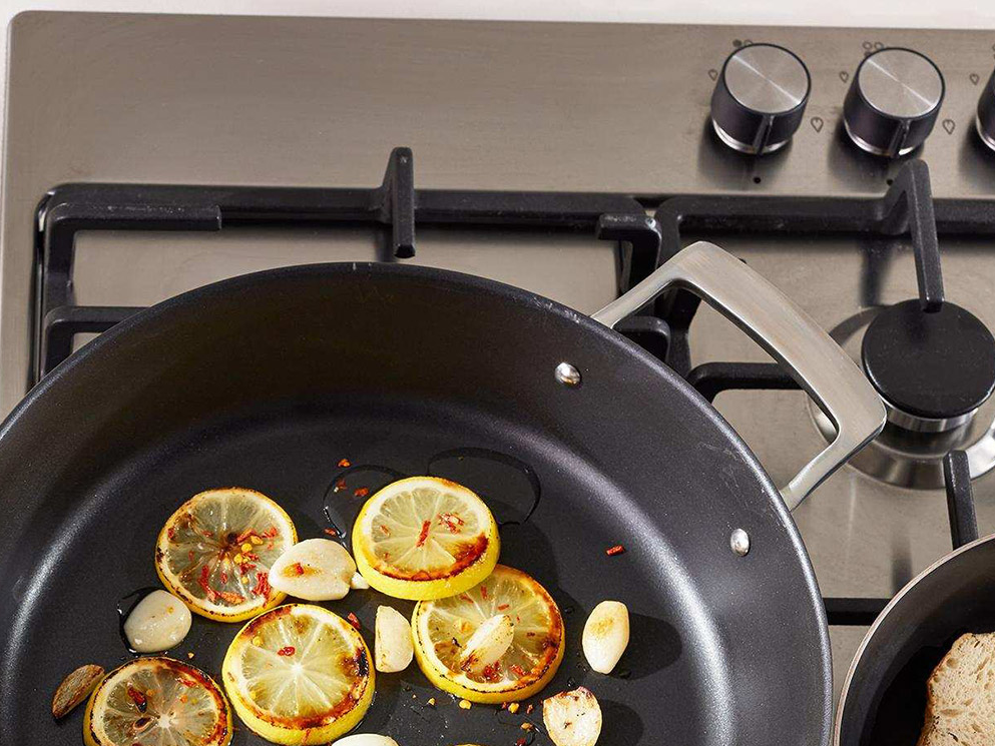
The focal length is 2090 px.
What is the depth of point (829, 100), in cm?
86.0
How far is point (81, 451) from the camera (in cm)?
78.0
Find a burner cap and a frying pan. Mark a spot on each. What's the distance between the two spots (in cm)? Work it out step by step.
Burner cap: at (931, 363), depth ≈ 79.0 cm
Frying pan: at (285, 444), depth ≈ 80.7 cm
Offset in the image plane ≈ 24.7 cm
Depth offset = 80.7 - 79.0 = 1.7 cm
Straight-line distance = √(offset in the image plane² + depth offset²) = √(24.7² + 1.7²) = 24.8 cm
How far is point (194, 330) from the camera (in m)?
0.771
